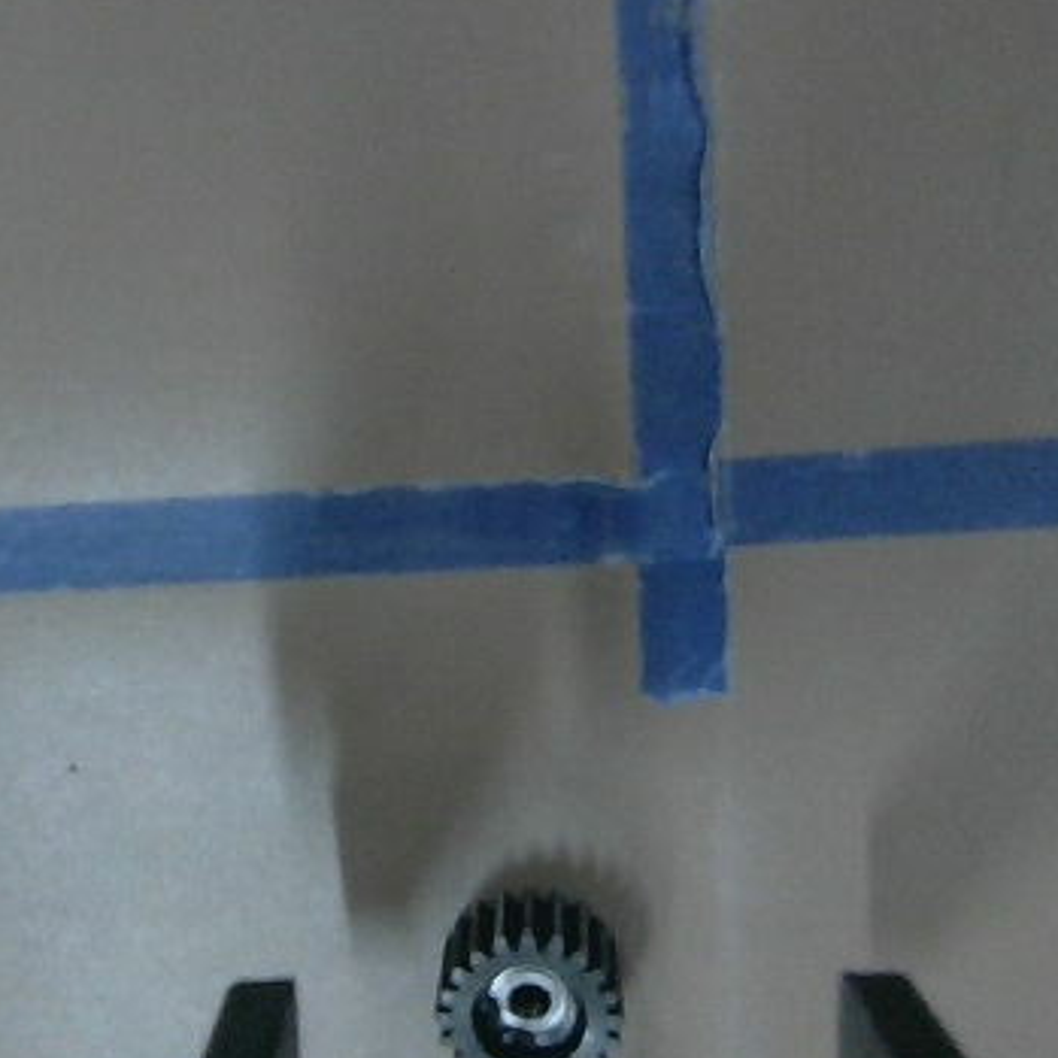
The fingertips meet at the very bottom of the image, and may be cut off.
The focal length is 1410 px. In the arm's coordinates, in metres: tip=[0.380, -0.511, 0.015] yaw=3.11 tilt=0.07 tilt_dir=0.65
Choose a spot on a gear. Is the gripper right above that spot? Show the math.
Gear: pixel (532, 992)
Where the gripper would land: (564, 1028)
Gap right in the picture ≈ -0.004 m
Gap up in the picture ≈ 0.004 m
Picture right, in the arm's axes = (cos(yaw), sin(yaw)) = (cos(3.11), sin(3.11)) = (-1.000, 0.032)
Picture up, in the arm's axes = (-sin(yaw), cos(yaw)) = (-0.032, -1.000)
Move = gap right × picture right + gap up × picture up = -0.004 × (-1.000, 0.032) + 0.004 × (-0.032, -1.000) = (0.004, -0.004) m
New position = tip + move = (0.380, -0.511) + (0.004, -0.004) = (0.384, -0.515) m
Length of the move = √(0.004² + (-0.004)²) = 0.006 m
Lined up (within 0.02 m)? 0.006 < 0.02, so yes
